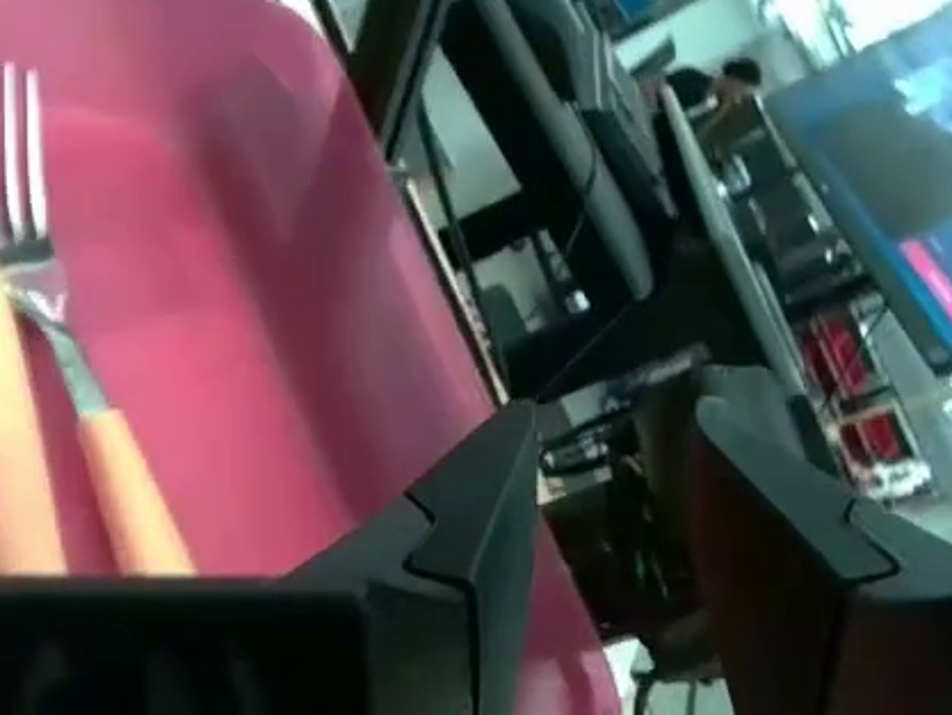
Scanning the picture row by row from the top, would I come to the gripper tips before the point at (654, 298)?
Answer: no
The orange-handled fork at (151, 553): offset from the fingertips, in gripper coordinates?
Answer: left 10.4 cm, down 6.3 cm, forward 5.0 cm
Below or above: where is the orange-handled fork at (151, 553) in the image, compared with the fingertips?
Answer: below
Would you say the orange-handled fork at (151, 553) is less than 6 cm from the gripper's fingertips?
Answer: no
